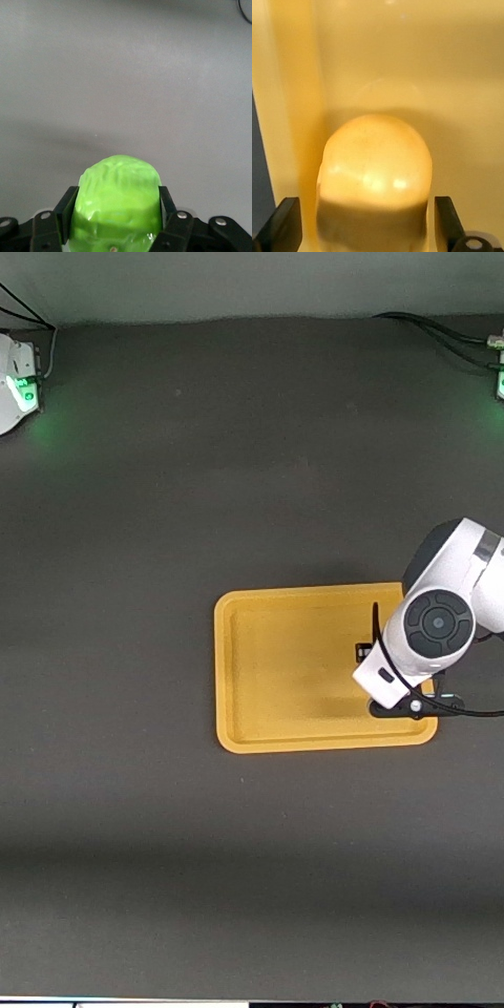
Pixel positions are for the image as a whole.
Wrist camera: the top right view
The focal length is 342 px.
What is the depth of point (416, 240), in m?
0.149
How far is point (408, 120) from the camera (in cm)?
18.0
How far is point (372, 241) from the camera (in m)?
0.144
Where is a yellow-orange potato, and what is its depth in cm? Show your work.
Position in the image: (373, 165)
Edge pixels: (316, 197), (427, 203)
Apparent span = sqrt((427 - 316)^2 + (203 - 197)^2) = 111 px
Actual span: about 4.8 cm
Depth = focal length * actual span / apparent span = 342 * 4.8 / 111 = 14.8 cm
